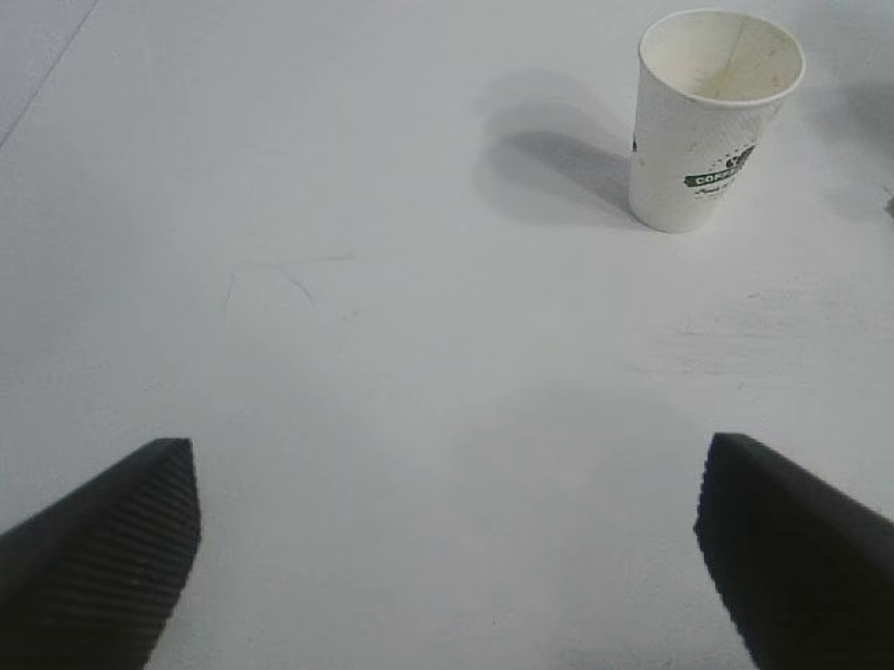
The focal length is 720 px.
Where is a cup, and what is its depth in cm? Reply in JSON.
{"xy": [711, 117], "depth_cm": 35.4}
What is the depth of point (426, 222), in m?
0.45
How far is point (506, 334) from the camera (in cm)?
40.2
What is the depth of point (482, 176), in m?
0.47
